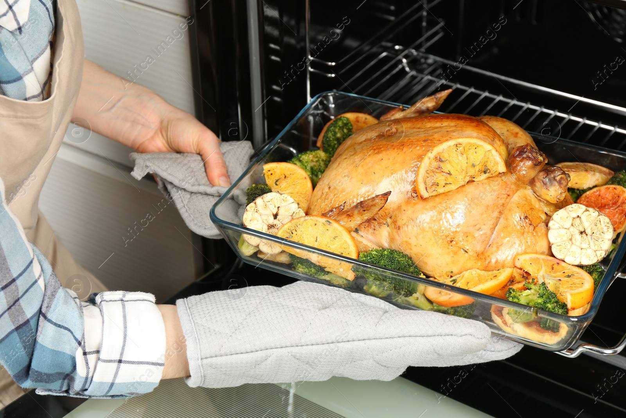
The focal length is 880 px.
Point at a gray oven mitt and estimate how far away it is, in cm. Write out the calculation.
Pixel: (322, 336)
Endpoints: (184, 332), (519, 344)
Apparent size = sqrt((519 - 184)^2 + (344 - 332)^2) = 335 px
Real size ≈ 27.0 cm
Depth = focal length * real size / apparent size = 880 * 27.0 / 335 = 70.9 cm
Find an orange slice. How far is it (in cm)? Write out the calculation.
Pixel: (457, 165)
Endpoints: (415, 180), (498, 152)
Apparent size = sqrt((498 - 415)^2 + (180 - 152)^2) = 88 px
Real size ≈ 7.4 cm
Depth = focal length * real size / apparent size = 880 * 7.4 / 88 = 74.0 cm
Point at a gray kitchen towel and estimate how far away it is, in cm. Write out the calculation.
Pixel: (196, 183)
Endpoints: (134, 166), (245, 197)
Apparent size = sqrt((245 - 134)^2 + (197 - 166)^2) = 115 px
Real size ≈ 10.9 cm
Depth = focal length * real size / apparent size = 880 * 10.9 / 115 = 83.4 cm
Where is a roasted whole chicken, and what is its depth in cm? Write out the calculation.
Pixel: (438, 204)
Endpoints: (322, 176), (569, 202)
Apparent size = sqrt((569 - 322)^2 + (202 - 176)^2) = 248 px
Real size ≈ 21.4 cm
Depth = focal length * real size / apparent size = 880 * 21.4 / 248 = 75.9 cm
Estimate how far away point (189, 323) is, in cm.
69.9
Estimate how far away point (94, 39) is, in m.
0.982
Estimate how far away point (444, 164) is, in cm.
73.8
